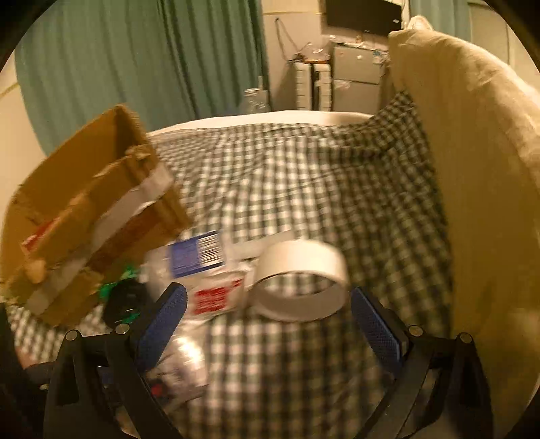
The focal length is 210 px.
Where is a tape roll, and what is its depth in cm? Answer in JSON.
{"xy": [317, 258], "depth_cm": 13.8}
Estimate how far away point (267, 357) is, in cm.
16.3
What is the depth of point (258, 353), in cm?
16.7
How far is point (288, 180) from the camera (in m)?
0.308
